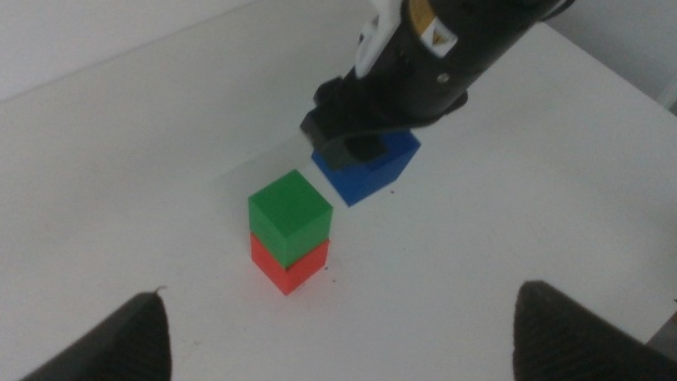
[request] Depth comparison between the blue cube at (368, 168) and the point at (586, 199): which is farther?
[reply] the point at (586, 199)
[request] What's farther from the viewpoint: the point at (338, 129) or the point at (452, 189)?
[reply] the point at (452, 189)
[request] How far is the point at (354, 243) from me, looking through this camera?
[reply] about 22.2 inches
